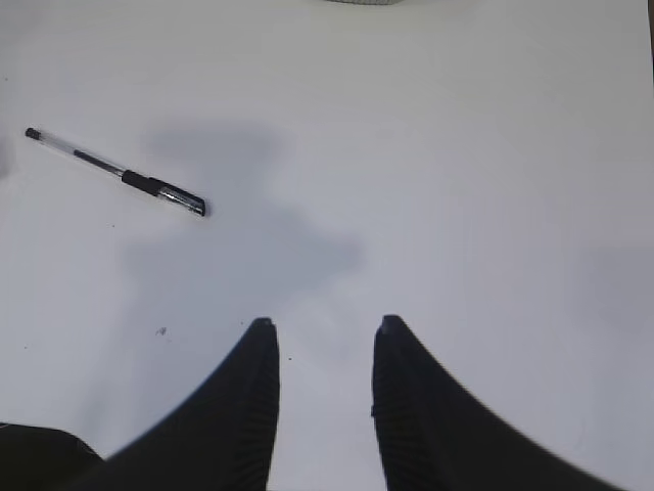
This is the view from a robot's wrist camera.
Is distance camera to pixel <441, 272> smaller than 0.23 m?
Answer:
No
Distance, pixel <302, 293> to pixel <441, 272> (metres)? Leave out the unit.
Answer:
0.110
What distance separates pixel <346, 186> from the camera (metres)? Leave out the unit.
Answer:
0.404
what is distance of pixel <152, 396> to the camera
Measure in metres. Leave out the unit.
Answer:
0.353
What's the range from the camera to pixel <38, 210> (metres)? Leave out the unit.
Answer:
0.379
What is the Euclidean distance between pixel <346, 186> and pixel <152, 396> (metres)? Leave out the unit.
Answer:
0.210
What's the range from the camera to pixel <13, 413> (metres)? Leave out the unit.
Answer:
0.344
What's the z-distance of pixel <302, 293> from the camera (metres)? Leave out the unit.
Answer:
0.379
